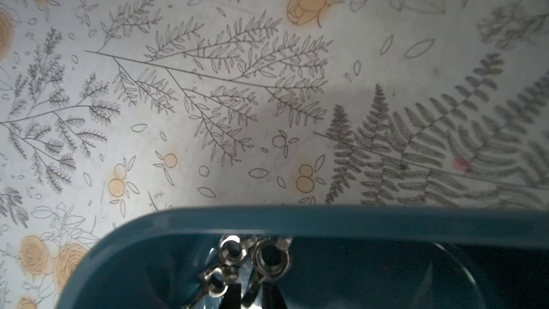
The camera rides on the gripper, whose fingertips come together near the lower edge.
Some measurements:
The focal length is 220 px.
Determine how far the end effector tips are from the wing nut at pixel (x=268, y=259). Around 1.8 centimeters.
